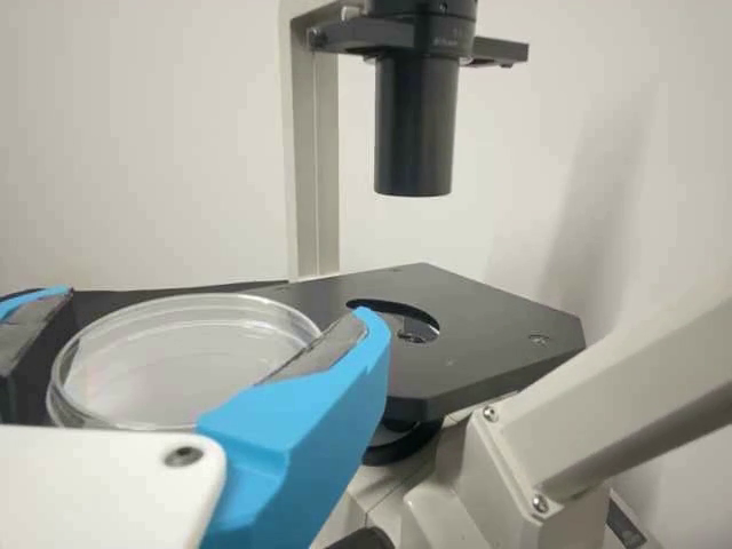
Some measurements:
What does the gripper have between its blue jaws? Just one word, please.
Dish
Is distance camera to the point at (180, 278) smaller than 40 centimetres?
No
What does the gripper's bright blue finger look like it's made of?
It looks like it's made of plastic.
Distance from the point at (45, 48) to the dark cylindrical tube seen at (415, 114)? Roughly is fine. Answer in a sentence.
That's roughly 93 centimetres.
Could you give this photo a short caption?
Robot gripper at a microscope stage
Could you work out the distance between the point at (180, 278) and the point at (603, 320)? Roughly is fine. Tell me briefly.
Roughly 84 centimetres.
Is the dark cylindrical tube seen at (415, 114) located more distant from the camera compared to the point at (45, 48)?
No
